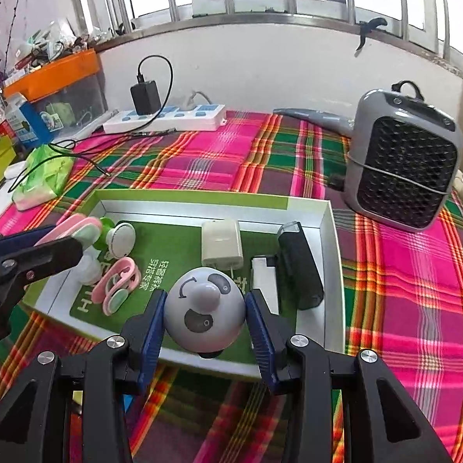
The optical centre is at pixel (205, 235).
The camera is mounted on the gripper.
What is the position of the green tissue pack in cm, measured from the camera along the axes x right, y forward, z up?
-24.3, 29.7, 8.9
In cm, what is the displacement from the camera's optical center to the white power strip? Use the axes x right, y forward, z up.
-6.9, 39.8, 22.0
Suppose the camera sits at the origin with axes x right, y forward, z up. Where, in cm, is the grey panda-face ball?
0.0, 10.2, -3.4
